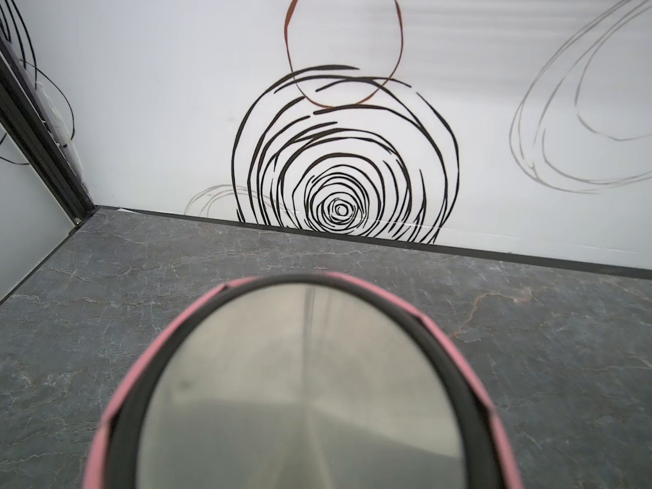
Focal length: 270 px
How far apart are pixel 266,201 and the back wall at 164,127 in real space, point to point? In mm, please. About 168 millimetres
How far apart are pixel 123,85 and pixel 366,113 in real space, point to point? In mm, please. About 310 millimetres
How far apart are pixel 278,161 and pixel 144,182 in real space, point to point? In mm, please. About 228 millimetres
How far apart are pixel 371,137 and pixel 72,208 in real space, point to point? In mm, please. About 478 millimetres
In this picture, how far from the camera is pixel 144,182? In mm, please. About 413 millimetres
